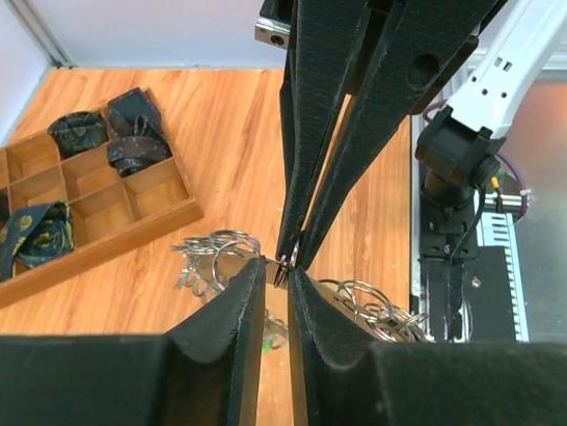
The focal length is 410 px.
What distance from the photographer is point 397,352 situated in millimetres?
35

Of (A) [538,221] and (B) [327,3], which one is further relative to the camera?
(A) [538,221]

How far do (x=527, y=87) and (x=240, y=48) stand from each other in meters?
0.530

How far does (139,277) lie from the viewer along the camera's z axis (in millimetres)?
558

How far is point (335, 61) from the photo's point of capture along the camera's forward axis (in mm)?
113

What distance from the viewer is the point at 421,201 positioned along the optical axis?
56.1 centimetres

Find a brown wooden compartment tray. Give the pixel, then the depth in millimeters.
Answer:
[92, 255], 551 millimeters

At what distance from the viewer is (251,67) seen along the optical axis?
82.1 centimetres

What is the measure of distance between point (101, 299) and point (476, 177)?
49.9cm

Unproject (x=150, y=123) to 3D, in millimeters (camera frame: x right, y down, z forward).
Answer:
(-197, -132, 595)

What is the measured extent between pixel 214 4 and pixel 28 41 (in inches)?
15.51

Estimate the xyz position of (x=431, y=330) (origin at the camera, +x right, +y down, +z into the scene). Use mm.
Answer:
(176, 140, 481)

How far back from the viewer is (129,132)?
24.04 inches

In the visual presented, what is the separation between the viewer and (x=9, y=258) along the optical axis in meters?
0.534

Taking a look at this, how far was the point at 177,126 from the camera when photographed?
0.696 m

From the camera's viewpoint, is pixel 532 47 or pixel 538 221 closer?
pixel 532 47

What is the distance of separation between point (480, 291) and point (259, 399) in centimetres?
29.5

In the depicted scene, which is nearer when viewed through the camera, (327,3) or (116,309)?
(327,3)
